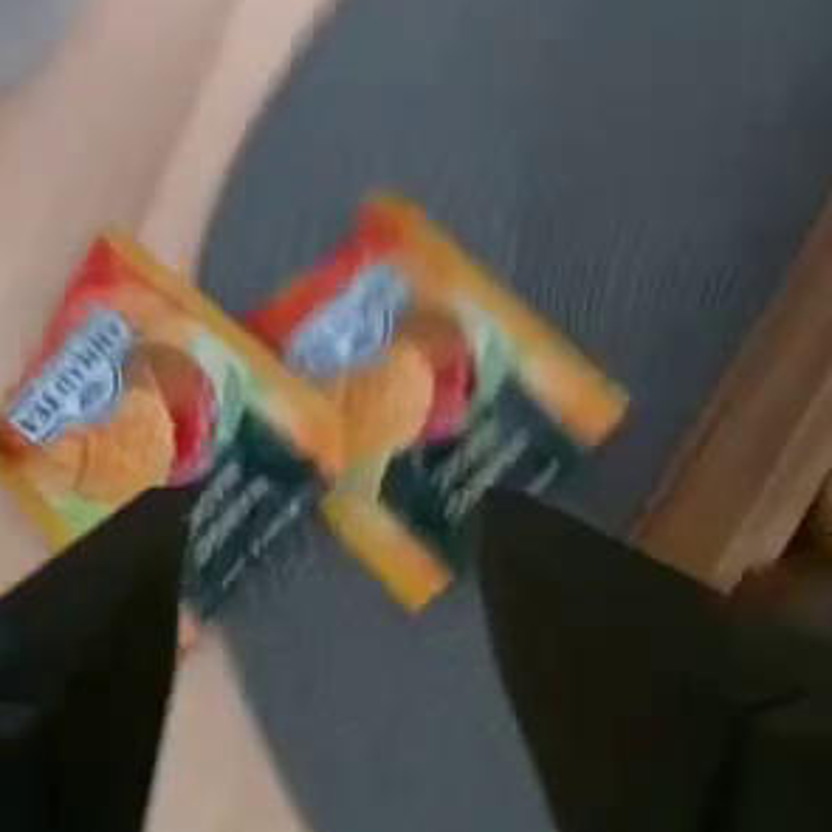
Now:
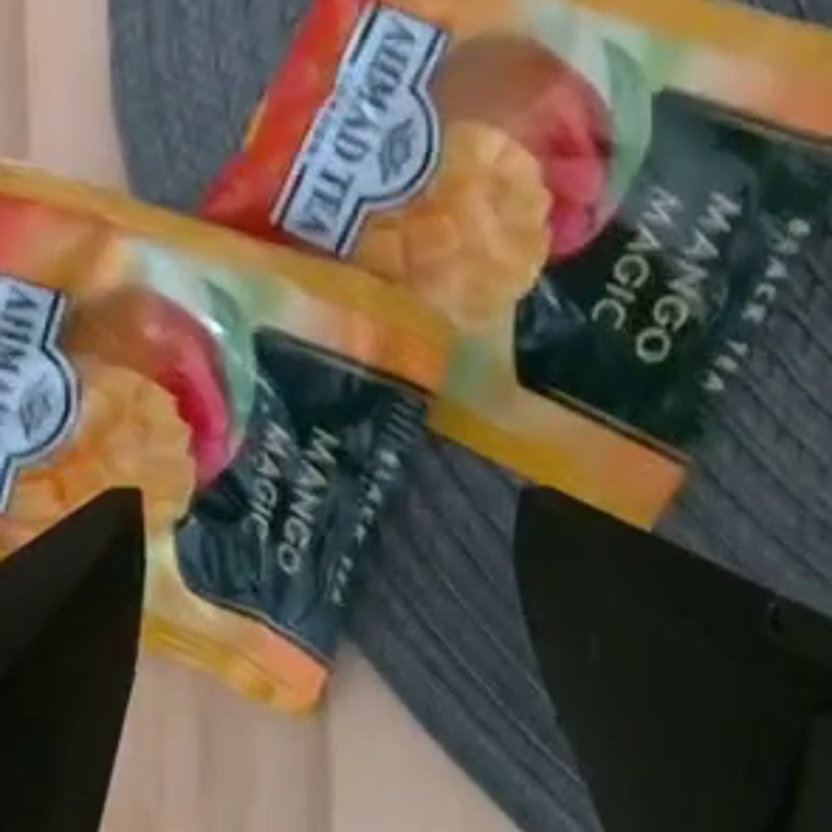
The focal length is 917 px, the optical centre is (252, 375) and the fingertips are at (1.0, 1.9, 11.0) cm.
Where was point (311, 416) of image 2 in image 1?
[258, 468]
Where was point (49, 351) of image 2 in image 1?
[113, 363]
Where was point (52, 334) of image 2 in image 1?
[119, 354]
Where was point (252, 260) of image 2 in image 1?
[260, 363]
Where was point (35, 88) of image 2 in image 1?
[159, 199]
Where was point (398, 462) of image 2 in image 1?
[295, 516]
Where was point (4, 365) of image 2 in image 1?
[84, 360]
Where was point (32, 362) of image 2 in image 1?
[101, 366]
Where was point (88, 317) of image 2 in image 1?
[142, 353]
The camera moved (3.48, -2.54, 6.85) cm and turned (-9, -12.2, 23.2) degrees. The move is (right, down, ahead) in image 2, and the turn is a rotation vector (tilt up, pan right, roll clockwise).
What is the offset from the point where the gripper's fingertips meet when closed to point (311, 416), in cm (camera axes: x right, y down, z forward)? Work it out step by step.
Match in image 1: (258, 468)
Lens distortion: small
With the camera's turn undone = (258, 468) rotated by (9, 12.2, -23.2) degrees = (459, 277)
Parallax in x = 459 - 311 = 148 px
Pixels from centre = 459 - 252 = 207 px
Depth = (focal length * move right - pixels from centre * move ahead) / parallax = (917 * 3.48 - 207 * 6.85) / 148 = (3191.16 - 1417.95) / 148 = 1773.21 / 148 = 12.0 cm
Right of the camera = (x - centre x) * depth / focal length = (311 - 252) * 12.0 / 917 = 0.8 cm
Down from the camera = (y - centre y) * depth / focal length = (416 - 375) * 12.0 / 917 = 0.5 cm
Offset = (right, down, depth) - fingertips = (0.8, 0.5, 12.0) - (1.0, 1.9, 11.0) = (-0.2, -1.4, 1.0) cm
Between the fingers? maybe
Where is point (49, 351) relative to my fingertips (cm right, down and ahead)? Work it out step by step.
Match in image 1: (113, 363)
Lens distortion: small
With the camera's turn undone = (113, 363) rotated by (9, 12.2, -23.2) degrees = (282, 239)
Parallax in x = 282 - 49 = 233 px
Pixels from centre = 282 - 252 = 30 px
Depth = (focal length * move right - pixels from centre * move ahead) / parallax = (917 * 3.48 - 30 * 6.85) / 233 = (3191.16 - 205.5) / 233 = 2985.66 / 233 = 12.8 cm
Right of the camera = (x - centre x) * depth / focal length = (49 - 252) * 12.8 / 917 = -2.8 cm
Down from the camera = (y - centre y) * depth / focal length = (351 - 375) * 12.8 / 917 = -0.3 cm
Offset = (right, down, depth) - fingertips = (-2.8, -0.3, 12.8) - (1.0, 1.9, 11.0) = (-3.8, -2.2, 1.8) cm
Between the fingers? no
